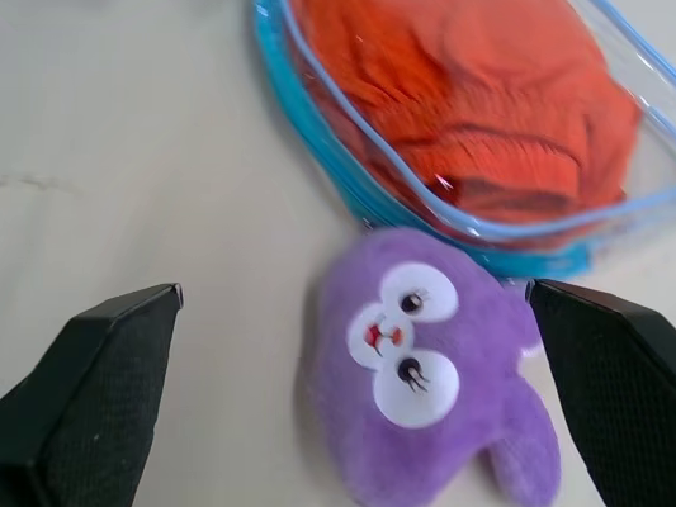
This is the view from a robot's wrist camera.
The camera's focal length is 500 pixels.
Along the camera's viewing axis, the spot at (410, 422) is 14.7 cm out.
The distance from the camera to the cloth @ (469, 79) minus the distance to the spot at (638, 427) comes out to 16.9 cm.
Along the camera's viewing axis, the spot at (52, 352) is 6.6 cm out.
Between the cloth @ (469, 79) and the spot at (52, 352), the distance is 22.0 cm.
